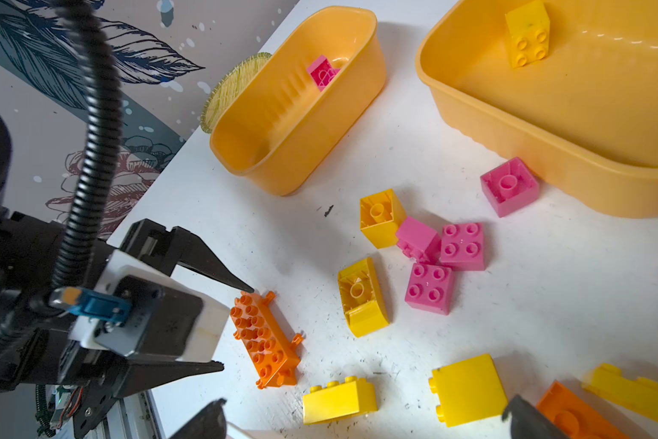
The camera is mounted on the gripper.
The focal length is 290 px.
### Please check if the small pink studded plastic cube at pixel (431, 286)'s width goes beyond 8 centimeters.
no

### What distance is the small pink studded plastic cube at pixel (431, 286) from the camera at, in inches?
~8.9 inches

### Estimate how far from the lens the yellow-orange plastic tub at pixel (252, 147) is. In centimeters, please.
~43.5 centimeters

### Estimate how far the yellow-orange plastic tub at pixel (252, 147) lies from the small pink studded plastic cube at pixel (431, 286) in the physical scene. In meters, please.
~0.354 meters

